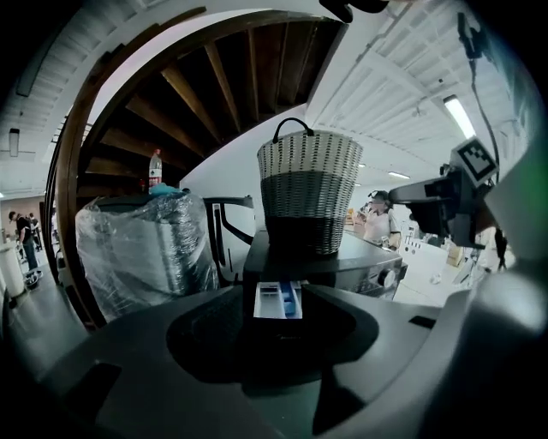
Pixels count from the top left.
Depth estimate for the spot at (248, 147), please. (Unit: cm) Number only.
159.5
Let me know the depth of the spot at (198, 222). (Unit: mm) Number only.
610
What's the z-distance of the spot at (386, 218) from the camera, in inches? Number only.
50.0
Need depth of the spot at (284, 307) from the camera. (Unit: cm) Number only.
29.0
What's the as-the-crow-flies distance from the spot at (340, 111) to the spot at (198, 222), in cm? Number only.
262.7
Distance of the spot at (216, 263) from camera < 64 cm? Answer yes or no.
No
